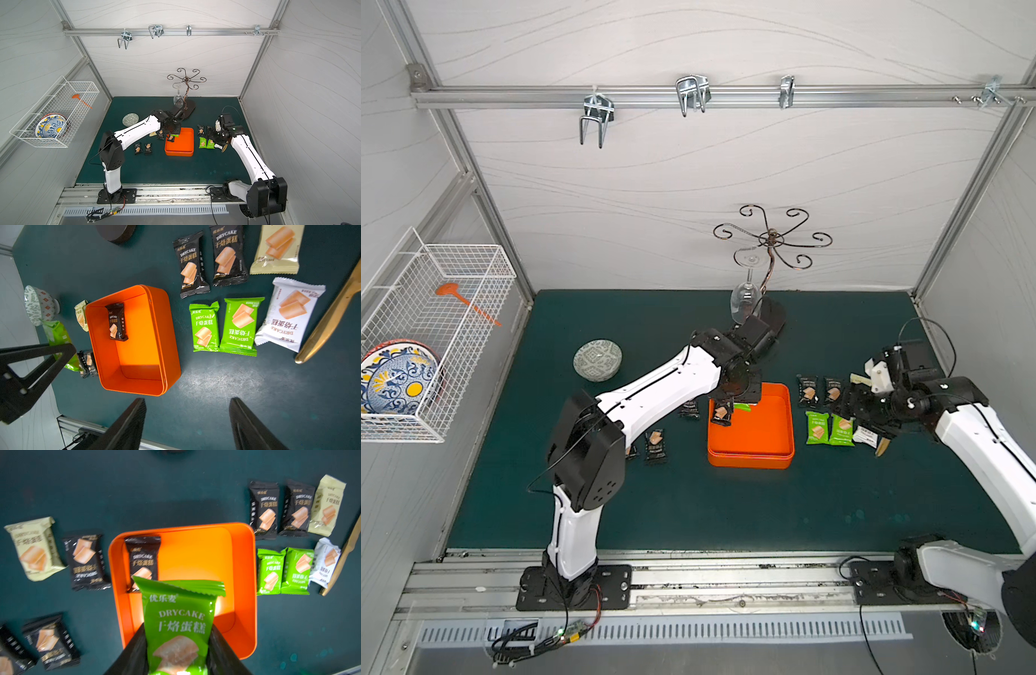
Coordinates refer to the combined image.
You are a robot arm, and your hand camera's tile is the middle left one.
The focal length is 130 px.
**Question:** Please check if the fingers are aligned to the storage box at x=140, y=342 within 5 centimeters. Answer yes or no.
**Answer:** No

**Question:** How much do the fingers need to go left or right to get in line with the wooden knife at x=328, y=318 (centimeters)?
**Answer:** Right: 18 centimeters

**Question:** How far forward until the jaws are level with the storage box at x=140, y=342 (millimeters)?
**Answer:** Around 201 millimeters

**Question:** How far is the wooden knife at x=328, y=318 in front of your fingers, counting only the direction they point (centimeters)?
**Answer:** Around 9 centimeters

